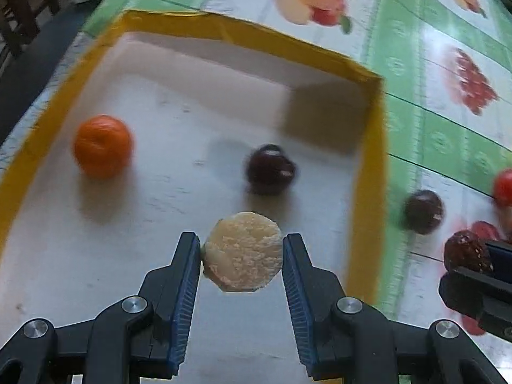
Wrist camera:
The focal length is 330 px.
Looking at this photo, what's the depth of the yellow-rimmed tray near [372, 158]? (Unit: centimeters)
approx. 18.2 centimeters
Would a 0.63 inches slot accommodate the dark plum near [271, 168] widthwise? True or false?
false
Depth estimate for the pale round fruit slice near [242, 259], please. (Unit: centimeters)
approx. 11.6 centimeters
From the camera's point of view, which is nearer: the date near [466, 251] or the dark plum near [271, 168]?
the date
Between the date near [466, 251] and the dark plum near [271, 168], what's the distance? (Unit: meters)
approx. 0.111 meters
